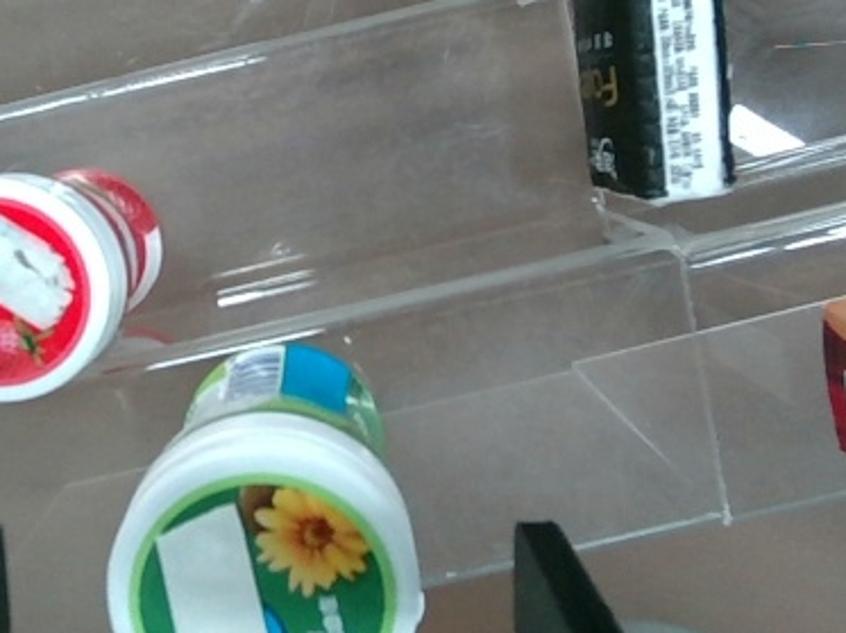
Operator: need to line the fingers up with the red-lidded bottle at x=17, y=282, which way, left or right? Format: JSON
Robot: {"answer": "left"}
Operator: In the wrist camera's image, what's the vertical gap between the red-lidded bottle at x=17, y=282 and the gripper's pointing direction in mm? Format: JSON Count down as positive.
Robot: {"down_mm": -35}
Operator: In gripper-forward terms, how far away is the red-lidded bottle at x=17, y=282 from the tips in mm? Format: JSON
Robot: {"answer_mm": 55}
Operator: How far is the fingertip position from the green gum at x=266, y=568 in mm? Format: JSON
Robot: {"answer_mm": 8}
